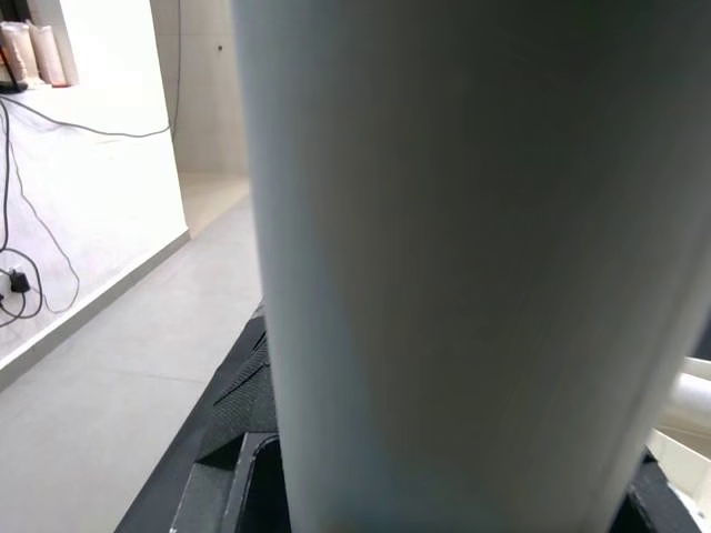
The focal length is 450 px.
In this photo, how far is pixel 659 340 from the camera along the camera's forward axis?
0.078 m

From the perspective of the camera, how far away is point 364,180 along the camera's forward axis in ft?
0.229

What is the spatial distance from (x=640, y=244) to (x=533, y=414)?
0.036 meters

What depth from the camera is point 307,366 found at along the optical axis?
3.84 inches

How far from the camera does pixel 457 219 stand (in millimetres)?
72

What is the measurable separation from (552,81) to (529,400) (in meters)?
0.055

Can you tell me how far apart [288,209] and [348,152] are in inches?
0.65

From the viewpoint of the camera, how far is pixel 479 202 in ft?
0.232

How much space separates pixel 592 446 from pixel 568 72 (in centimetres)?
7.1

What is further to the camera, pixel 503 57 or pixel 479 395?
pixel 479 395

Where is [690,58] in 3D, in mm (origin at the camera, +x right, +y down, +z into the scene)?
(47, -28, 63)

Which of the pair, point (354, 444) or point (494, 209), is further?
point (354, 444)

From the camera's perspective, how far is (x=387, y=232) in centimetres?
7.4

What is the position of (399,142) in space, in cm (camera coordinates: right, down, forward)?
(0.7, -1.8, 6.8)

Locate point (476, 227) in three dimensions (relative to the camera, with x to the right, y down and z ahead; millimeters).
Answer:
(19, -6, 72)

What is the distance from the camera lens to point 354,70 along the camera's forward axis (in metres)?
0.065

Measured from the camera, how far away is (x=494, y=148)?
0.067 m

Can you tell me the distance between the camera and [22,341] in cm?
144.5
